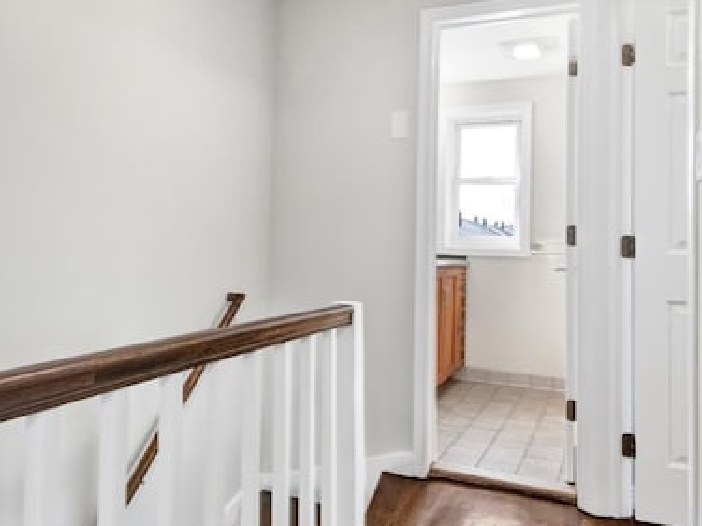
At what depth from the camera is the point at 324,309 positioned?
179 centimetres

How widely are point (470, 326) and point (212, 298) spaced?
2.85m

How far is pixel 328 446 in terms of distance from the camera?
1.83 m

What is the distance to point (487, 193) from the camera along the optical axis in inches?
197

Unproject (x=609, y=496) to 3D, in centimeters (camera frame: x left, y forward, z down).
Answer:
(-102, 248, 93)

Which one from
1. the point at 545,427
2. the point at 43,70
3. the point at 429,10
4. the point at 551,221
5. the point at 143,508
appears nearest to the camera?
the point at 43,70

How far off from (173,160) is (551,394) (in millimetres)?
3475

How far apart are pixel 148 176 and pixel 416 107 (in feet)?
4.28

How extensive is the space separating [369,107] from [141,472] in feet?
6.41

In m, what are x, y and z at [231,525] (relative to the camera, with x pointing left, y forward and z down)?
(0.56, 2.70, 1.21)

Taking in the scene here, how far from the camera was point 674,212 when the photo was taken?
2453mm

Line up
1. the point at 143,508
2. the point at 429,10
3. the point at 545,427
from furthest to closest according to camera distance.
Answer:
1. the point at 545,427
2. the point at 429,10
3. the point at 143,508

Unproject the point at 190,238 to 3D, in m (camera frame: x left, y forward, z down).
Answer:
(0.71, 2.56, -0.11)

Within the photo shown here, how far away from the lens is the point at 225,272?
2809mm

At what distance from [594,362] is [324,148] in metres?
1.59

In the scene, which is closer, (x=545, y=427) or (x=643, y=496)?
(x=643, y=496)

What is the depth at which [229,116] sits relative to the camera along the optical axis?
2.80 metres

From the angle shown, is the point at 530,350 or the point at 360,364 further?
the point at 530,350

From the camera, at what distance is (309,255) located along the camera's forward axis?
309 cm

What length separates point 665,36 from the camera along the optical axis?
2.46 meters

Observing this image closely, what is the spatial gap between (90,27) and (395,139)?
4.78ft

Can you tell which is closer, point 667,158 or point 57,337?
point 57,337

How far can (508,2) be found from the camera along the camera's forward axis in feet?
9.02
